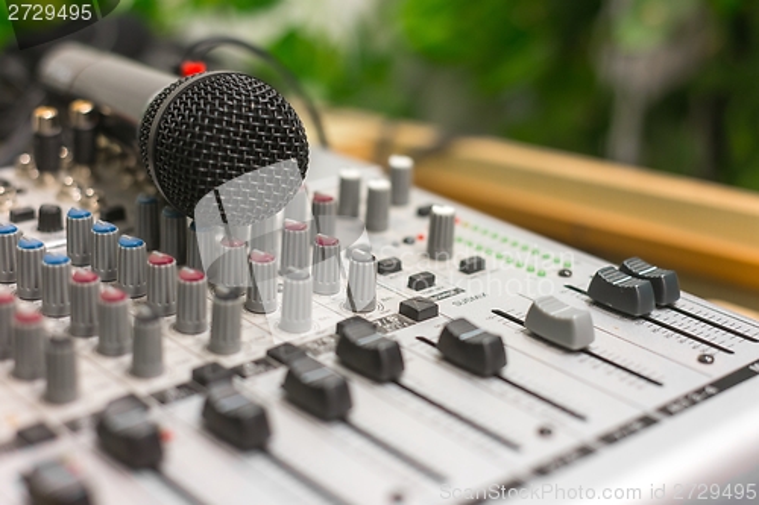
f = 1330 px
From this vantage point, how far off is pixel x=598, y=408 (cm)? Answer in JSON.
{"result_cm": 33.8}
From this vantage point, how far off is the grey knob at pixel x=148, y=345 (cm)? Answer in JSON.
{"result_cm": 33.7}
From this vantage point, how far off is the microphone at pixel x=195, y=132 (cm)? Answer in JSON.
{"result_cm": 38.2}
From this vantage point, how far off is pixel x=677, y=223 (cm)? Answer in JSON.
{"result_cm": 51.8}
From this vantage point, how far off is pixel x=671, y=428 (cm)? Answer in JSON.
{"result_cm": 33.1}
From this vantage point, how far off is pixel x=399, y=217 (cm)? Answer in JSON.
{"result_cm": 46.0}
